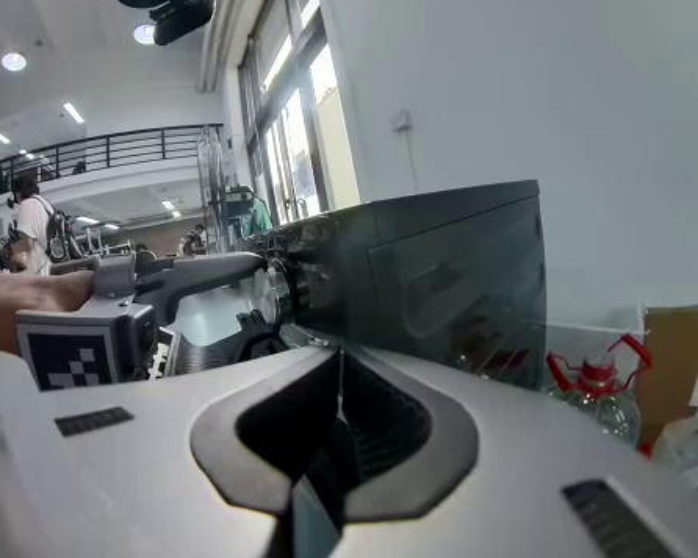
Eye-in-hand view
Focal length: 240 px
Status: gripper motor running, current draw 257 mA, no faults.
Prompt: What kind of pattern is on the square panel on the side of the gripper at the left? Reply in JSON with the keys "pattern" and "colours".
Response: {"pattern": "blocky squares, like a fiducial marker", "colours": ["black", "white"]}

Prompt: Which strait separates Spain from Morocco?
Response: The Strait of Gibraltar separates Spain from Morocco.

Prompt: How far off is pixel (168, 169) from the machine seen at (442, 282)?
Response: 598.6 cm.

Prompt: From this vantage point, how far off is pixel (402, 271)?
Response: 15.3 cm.

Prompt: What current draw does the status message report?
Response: The reported current draw is 257 mA.

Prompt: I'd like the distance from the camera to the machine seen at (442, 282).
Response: 17.3 cm.

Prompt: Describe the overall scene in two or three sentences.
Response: A gripper's jaws fill the foreground, facing a dark, boxy appliance with a knob, while another hand-held gripper reaches in from the left. Behind them is a large indoor space with tall windows, a railed upper level and a person wearing a backpack. To the right are a plain pale wall, a clear container with a red top and some brown cardboard.

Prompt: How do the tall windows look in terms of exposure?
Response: Very bright, partly overexposed

